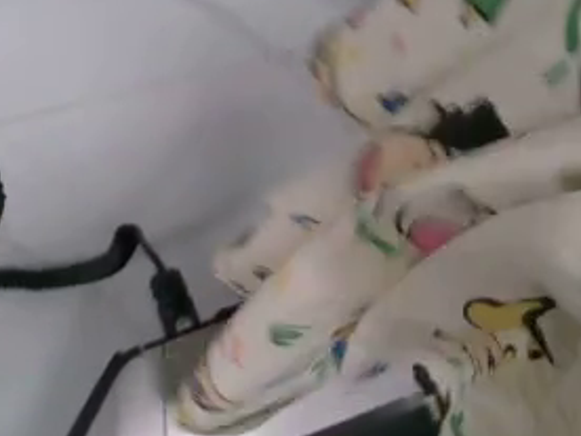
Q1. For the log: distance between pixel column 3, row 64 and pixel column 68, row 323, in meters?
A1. It's about 0.287 m.

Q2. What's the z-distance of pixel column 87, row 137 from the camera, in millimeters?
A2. It's roughly 705 mm from the lens.

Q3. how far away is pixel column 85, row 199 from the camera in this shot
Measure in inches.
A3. Maybe 27.2 in.

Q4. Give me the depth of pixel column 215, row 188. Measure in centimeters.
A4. That's 72.6 cm.

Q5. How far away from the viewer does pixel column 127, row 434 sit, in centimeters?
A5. 41.2 cm from the camera.

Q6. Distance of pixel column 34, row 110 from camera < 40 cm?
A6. no

